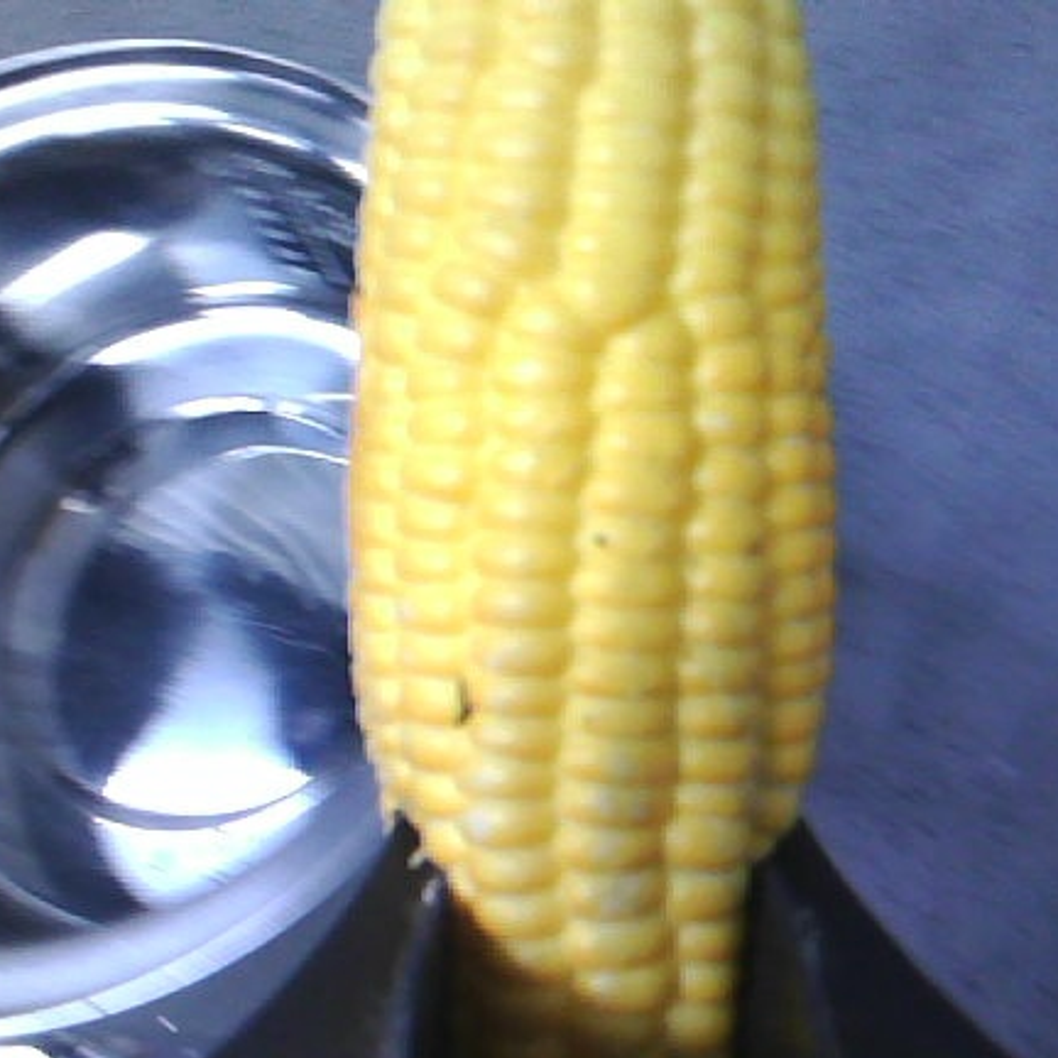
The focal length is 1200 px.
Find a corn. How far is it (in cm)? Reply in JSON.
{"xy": [591, 483], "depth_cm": 9.1}
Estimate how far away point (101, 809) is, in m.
0.338
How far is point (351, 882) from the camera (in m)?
0.221
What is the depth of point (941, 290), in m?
0.403
